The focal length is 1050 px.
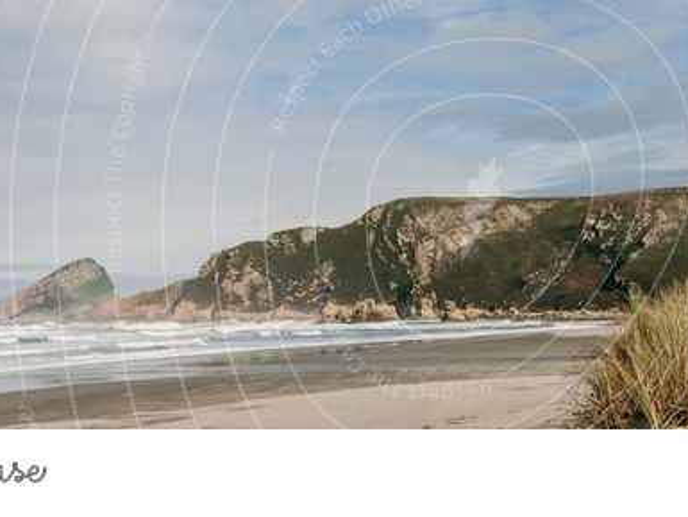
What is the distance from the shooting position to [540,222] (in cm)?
7098

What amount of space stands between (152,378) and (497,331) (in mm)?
12988

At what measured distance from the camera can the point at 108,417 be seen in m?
12.4

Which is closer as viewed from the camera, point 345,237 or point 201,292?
point 201,292

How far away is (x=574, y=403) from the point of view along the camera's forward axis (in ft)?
25.7

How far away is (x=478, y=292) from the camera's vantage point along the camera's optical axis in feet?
153

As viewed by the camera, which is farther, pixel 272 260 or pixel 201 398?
pixel 272 260

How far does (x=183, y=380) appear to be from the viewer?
16867 millimetres

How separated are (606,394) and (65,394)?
33.6 feet

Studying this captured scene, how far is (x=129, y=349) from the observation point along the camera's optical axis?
24.6 m

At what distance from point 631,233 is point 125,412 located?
137 feet

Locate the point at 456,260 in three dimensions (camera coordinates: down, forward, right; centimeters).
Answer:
(10, 5600, 605)

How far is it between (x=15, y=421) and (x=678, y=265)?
4449cm

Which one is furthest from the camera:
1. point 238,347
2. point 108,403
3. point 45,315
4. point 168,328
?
point 45,315

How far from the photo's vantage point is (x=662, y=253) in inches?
2219

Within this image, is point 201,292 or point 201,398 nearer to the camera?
point 201,398

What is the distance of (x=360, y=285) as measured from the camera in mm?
50882

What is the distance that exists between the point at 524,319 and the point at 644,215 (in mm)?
21232

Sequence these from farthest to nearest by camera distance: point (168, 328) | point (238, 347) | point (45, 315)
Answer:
point (45, 315), point (168, 328), point (238, 347)

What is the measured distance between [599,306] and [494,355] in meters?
33.1

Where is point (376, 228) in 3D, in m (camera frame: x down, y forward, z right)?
(-1.88, 64.91, 2.01)

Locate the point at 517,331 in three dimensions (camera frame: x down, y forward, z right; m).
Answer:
(1.96, 27.57, 4.61)

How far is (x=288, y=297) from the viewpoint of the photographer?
48630 millimetres
